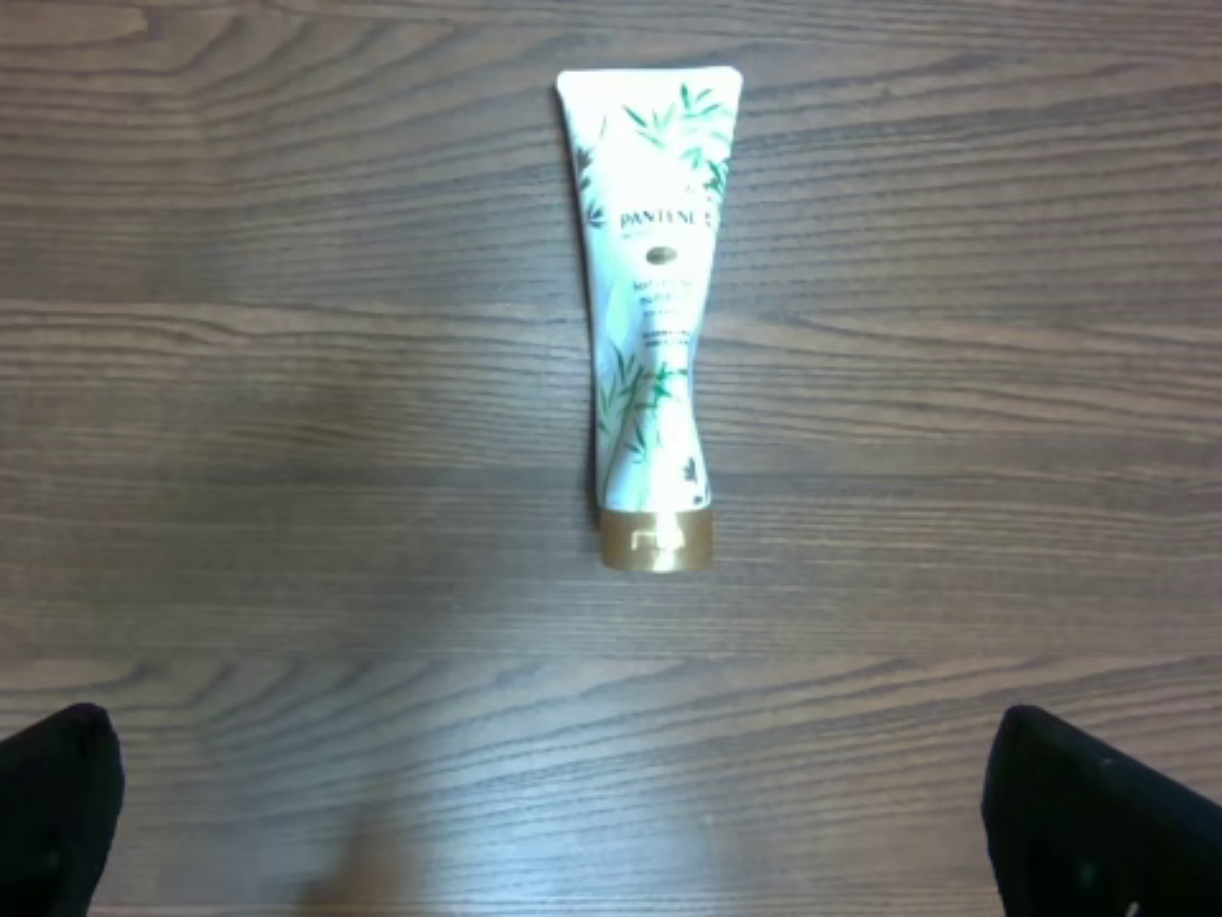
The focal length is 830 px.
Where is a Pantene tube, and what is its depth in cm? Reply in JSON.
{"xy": [650, 115], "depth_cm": 34.4}
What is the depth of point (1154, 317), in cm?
39.2
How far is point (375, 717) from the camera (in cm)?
38.9
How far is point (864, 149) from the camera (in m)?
0.37
